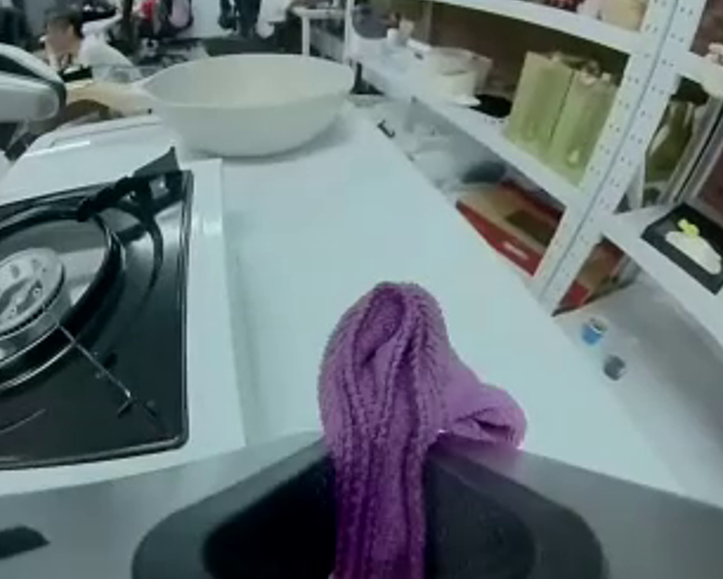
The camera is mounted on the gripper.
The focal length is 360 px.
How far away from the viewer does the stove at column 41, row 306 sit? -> 15.4 centimeters
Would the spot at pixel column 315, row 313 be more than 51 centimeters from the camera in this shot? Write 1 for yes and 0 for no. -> 0
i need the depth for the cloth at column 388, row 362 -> 9.6 centimeters
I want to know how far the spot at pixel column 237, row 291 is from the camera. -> 28.7 centimeters
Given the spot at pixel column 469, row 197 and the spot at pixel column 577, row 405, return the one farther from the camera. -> The spot at pixel column 469, row 197
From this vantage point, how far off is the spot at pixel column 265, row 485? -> 7.4 centimeters
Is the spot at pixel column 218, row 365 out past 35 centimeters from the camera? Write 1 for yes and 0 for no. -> 0
